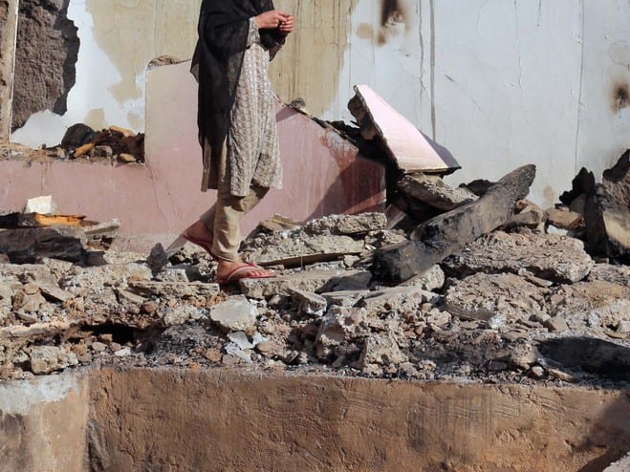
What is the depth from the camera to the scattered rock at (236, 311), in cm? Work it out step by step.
Opposite edges: (209, 313), (257, 313)
Physical span across the line of sight ≈ 17.9 cm
Span in the image = 257 − 209 = 48 px
Focal length ≈ 1270 px
Depth = focal length × physical span / span in the image = 1270 × 17.9 / 48 = 473.6 cm
